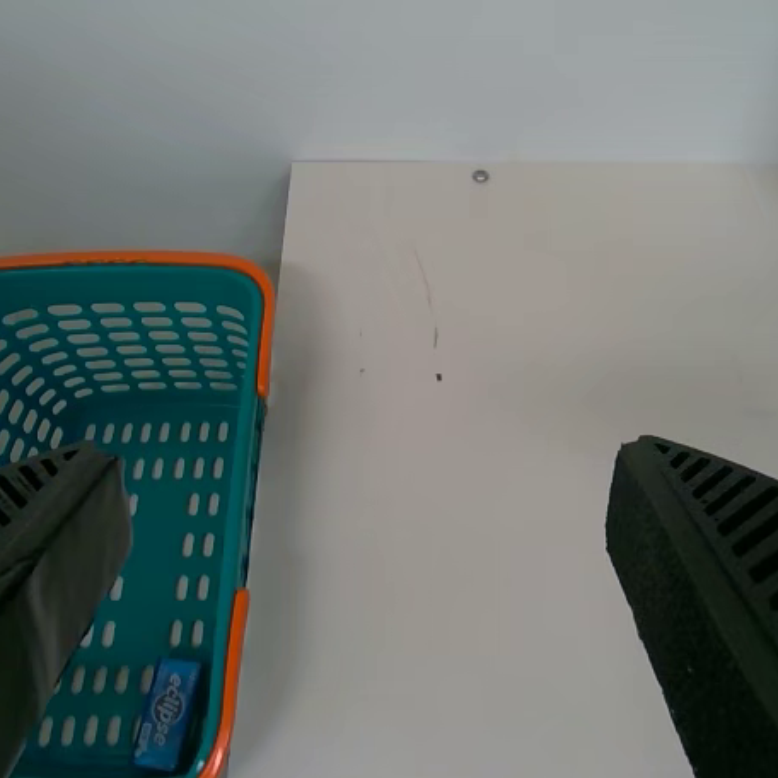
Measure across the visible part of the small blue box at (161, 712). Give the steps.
Actual span ≈ 3.7 cm
Opposite edges: (145, 708), (190, 720)
Apparent span = √((190 - 145)² + (720 - 708)²) = 47 px
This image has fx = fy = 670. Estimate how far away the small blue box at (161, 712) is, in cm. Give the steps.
Depth = focal length · actual span / apparent span = 670 · 3.7 / 47 = 52.7 cm
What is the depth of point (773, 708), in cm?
6.6
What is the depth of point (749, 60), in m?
0.520
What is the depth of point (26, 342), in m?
0.549
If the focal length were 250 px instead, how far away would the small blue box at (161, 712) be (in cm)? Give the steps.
Depth = focal length · actual span / apparent span = 250 · 3.7 / 47 = 19.7 cm
